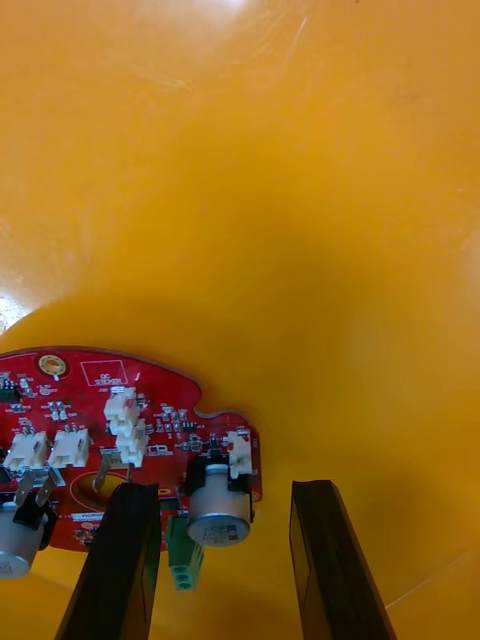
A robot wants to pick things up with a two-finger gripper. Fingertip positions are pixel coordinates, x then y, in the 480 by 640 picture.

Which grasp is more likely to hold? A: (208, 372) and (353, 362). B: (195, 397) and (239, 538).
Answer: B

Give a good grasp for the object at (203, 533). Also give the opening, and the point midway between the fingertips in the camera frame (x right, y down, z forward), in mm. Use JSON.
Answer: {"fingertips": [[116, 494], [327, 472]], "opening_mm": 58, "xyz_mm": [-3, 47, 106]}

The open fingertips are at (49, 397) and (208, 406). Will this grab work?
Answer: Yes

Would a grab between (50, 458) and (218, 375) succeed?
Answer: No

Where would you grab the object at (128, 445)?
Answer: [[97, 373], [156, 460]]

